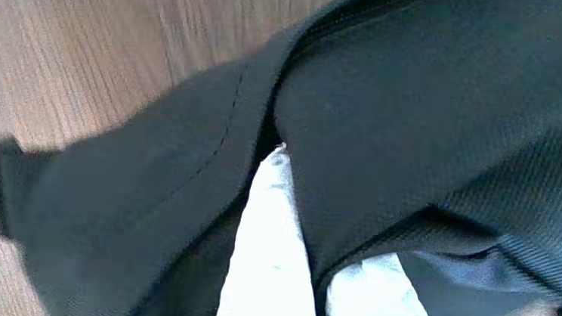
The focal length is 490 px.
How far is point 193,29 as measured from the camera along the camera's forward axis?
1.116ft

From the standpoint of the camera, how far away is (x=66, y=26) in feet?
1.091

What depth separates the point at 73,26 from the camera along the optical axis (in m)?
0.333

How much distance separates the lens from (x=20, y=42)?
33.1cm

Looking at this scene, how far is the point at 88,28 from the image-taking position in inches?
13.14

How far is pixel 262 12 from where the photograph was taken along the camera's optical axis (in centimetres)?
34.4

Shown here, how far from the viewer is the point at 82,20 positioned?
0.333 meters

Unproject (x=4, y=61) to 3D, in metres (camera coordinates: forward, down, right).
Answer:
(0.331, -0.067, -0.192)

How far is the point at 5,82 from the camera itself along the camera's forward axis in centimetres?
33.3

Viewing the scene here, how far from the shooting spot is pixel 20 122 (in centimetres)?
33.7
